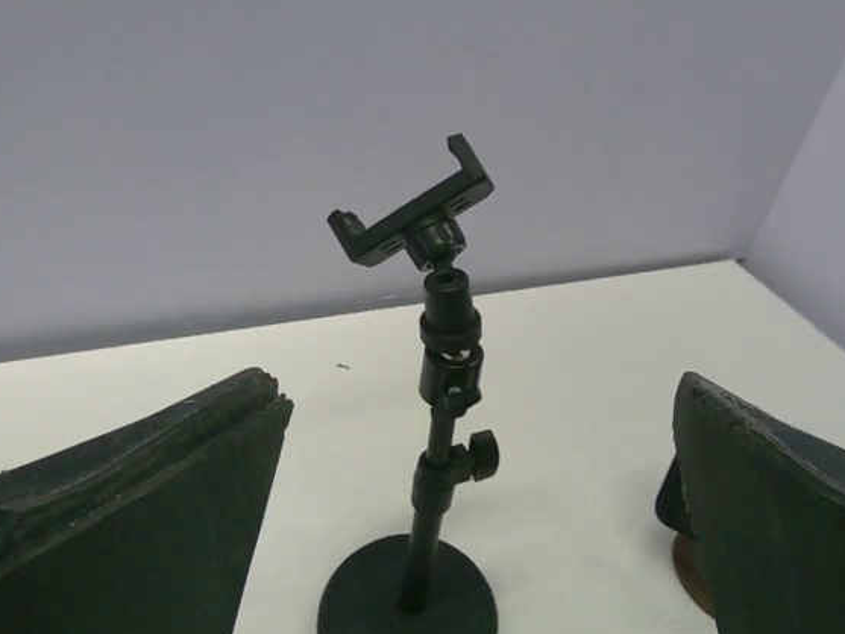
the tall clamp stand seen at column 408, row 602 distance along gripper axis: 3.0 cm.
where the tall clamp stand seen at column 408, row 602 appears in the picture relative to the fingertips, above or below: Below.
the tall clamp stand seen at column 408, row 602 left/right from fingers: 4.8 cm to the left.
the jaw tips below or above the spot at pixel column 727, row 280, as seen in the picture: Below.
